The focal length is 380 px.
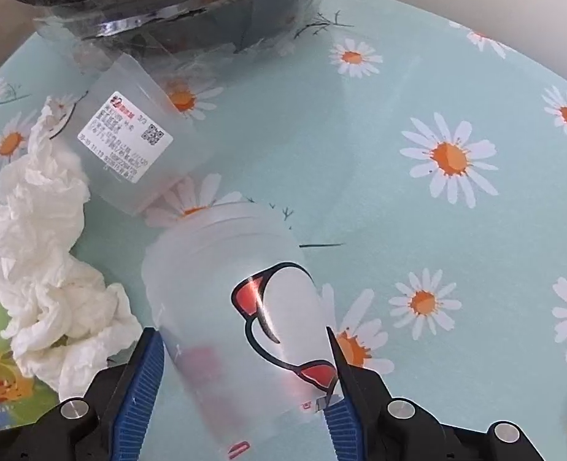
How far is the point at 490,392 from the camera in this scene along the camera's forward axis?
0.16 metres

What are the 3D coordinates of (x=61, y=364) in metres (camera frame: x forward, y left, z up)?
(0.138, 0.097, -0.060)

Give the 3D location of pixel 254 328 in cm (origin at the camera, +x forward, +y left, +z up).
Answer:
(10.3, 0.8, -2.7)

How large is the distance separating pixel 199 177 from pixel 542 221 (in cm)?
21.4

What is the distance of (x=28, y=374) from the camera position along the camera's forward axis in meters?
0.13

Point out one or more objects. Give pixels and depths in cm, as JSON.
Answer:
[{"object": "frosted plastic cup", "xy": [233, 301], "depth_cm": 10.6}]

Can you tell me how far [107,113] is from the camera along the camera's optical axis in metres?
0.16

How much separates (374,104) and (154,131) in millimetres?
142

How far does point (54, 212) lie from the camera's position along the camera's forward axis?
0.472 ft

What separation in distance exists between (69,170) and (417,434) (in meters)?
0.17

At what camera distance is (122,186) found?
0.555ft

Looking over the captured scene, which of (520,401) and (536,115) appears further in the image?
(536,115)

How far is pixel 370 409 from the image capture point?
0.270 ft

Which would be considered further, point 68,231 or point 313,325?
point 68,231

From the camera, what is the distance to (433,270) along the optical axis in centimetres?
18.8

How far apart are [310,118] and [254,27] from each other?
6.8 cm

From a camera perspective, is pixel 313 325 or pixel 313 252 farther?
pixel 313 252

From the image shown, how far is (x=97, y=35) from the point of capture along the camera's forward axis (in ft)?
0.60
